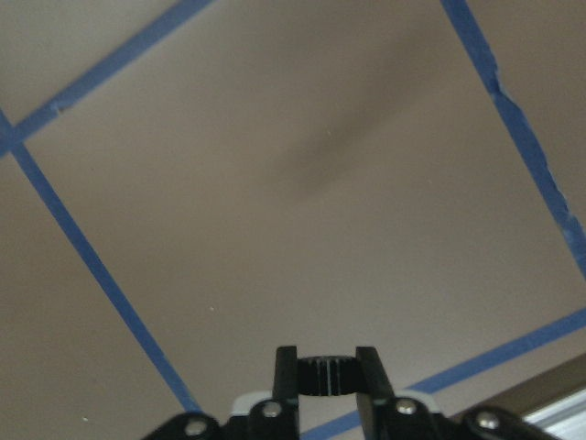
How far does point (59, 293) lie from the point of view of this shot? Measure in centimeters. Approx. 26.5 centimetres
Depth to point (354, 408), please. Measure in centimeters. Approx. 25.3 centimetres
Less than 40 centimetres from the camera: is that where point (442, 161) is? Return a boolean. True
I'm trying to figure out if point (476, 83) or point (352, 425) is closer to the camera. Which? Point (476, 83)
